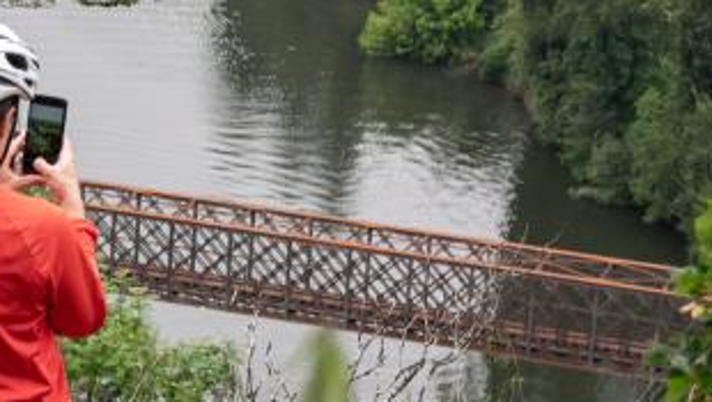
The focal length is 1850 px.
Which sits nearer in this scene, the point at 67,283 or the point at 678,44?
the point at 67,283

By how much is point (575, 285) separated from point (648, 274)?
138cm

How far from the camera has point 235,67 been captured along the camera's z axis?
4783 centimetres

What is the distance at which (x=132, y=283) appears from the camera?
9648mm

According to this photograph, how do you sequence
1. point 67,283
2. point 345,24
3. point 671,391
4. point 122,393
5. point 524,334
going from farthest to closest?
point 345,24, point 524,334, point 122,393, point 671,391, point 67,283

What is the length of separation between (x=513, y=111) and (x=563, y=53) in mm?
2481

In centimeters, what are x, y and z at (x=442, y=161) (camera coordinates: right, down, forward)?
(201, -91, 4360)

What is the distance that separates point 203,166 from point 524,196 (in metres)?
7.60

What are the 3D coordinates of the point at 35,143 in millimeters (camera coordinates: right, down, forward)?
(-679, -122, 3893)

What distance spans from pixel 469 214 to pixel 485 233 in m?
0.79

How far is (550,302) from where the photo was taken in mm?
33669

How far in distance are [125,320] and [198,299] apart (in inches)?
974

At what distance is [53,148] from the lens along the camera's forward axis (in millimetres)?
3913

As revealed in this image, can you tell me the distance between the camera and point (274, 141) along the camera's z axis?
143 ft

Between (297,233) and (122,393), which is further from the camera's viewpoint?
(297,233)

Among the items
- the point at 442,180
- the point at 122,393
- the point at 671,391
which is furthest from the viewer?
the point at 442,180

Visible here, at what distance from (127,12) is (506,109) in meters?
10.7

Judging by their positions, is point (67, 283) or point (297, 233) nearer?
point (67, 283)

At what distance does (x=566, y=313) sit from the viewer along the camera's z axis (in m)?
33.5

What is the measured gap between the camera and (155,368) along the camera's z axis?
7.87m

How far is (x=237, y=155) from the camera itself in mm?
42059

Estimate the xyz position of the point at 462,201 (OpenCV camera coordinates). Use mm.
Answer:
(2362, 2, 41324)

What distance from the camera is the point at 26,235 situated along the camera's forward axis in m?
3.46
